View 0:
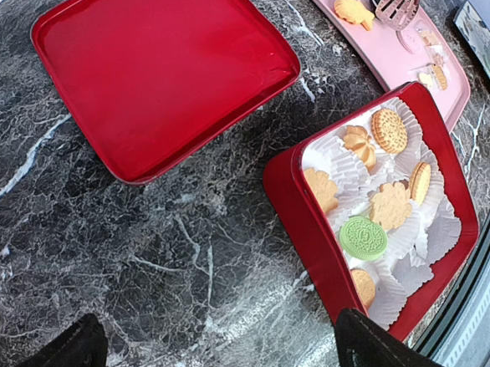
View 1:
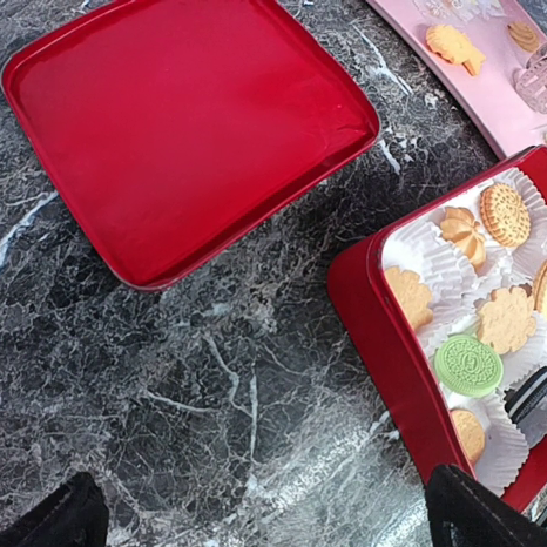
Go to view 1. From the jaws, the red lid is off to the left as seen in the photo.
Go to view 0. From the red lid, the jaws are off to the right as seen in the photo.
